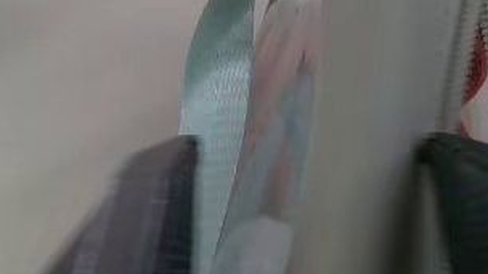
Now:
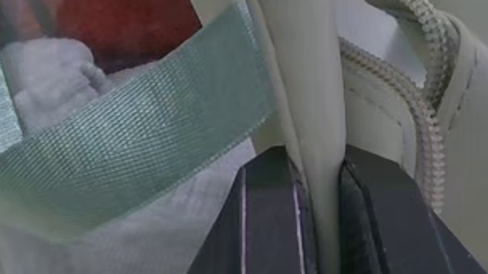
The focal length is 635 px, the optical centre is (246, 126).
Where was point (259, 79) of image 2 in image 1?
moved
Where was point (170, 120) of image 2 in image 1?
moved
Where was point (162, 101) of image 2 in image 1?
moved
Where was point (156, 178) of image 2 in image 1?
moved
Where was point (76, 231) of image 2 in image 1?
moved
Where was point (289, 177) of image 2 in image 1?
on the gripper
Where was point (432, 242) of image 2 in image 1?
on the gripper
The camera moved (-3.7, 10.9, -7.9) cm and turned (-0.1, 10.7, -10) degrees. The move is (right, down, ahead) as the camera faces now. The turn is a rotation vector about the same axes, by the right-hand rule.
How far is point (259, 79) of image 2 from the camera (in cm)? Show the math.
Match in image 1: it moved, so can't triangulate
Depth ≈ 8.8 cm
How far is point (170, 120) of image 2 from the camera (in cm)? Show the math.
Match in image 1: it moved, so can't triangulate
Depth ≈ 9.8 cm
